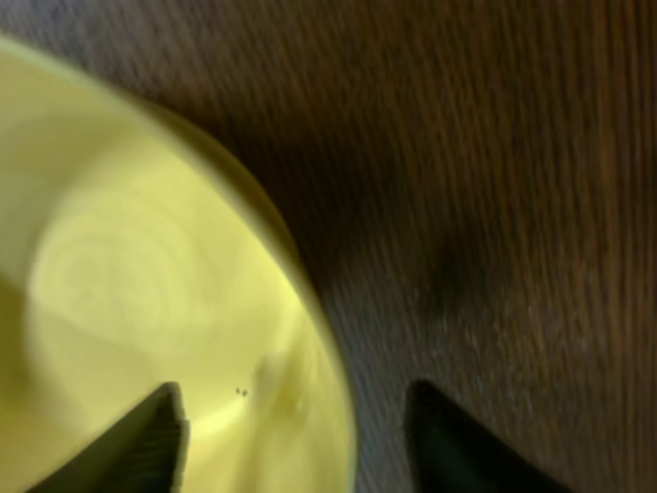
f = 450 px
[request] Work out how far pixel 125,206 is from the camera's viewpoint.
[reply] Roughly 4.1 inches.
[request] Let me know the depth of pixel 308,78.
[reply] Maybe 3.6 inches.
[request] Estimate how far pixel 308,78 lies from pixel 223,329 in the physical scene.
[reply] Just about 2.6 inches.
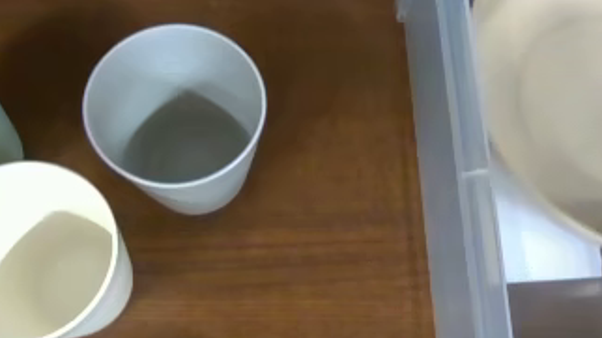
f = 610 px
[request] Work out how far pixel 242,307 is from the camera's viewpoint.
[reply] Roughly 12.5 inches.
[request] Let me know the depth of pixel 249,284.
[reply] Maybe 12.7 inches.
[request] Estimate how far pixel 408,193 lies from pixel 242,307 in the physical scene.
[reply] Just about 4.4 inches.
